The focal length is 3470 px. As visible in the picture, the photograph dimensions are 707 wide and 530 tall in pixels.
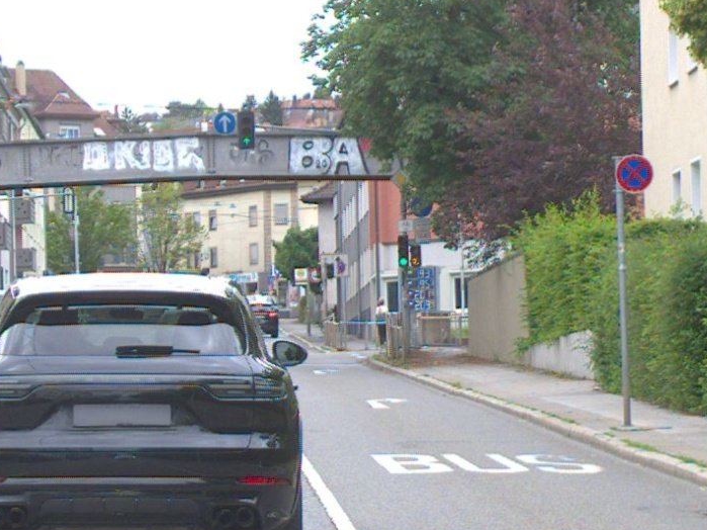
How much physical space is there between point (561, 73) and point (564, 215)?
9.45m

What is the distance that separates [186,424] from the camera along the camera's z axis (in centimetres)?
1787

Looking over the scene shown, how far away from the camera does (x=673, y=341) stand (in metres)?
44.1

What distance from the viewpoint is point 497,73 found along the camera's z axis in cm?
7545

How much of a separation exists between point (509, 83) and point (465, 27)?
1783mm

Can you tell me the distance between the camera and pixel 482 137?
7387 centimetres

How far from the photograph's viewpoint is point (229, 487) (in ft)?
58.3

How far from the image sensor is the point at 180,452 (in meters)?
17.7

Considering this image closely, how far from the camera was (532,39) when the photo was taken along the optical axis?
253 feet

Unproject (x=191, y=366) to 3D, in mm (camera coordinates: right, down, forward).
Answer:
(-832, 519, 17776)

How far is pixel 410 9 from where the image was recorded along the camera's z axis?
78.5m

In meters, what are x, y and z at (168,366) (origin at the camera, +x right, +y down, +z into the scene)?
(-0.95, 0.52, 17.76)

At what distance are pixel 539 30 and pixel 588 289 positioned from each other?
15.8 metres

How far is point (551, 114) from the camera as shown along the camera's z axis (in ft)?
239

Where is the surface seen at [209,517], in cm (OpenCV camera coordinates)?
(-74, 129, 1776)
